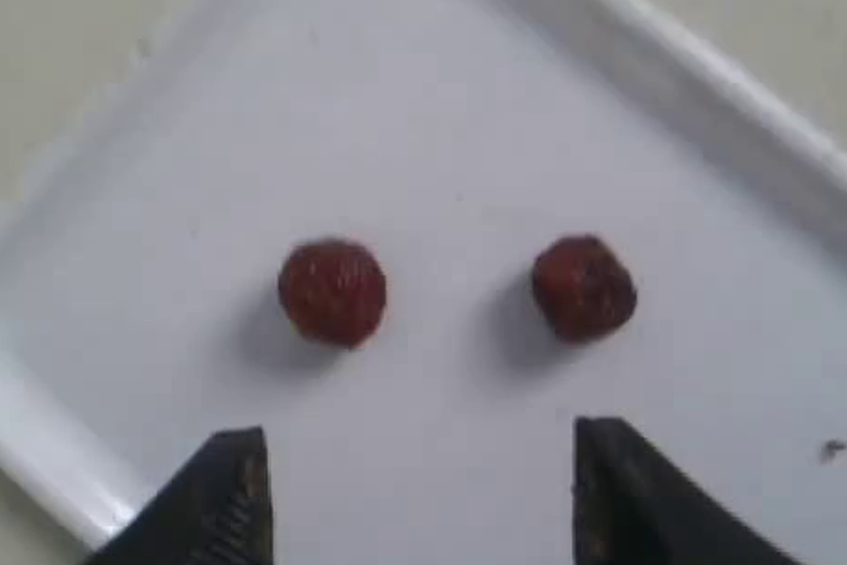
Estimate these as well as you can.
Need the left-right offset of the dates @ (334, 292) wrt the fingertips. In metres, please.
Roughly 0.02 metres to the left for the dates @ (334, 292).
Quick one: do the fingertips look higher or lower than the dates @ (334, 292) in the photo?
The fingertips are lower in the photo.
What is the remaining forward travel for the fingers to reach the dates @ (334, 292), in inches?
4 inches.
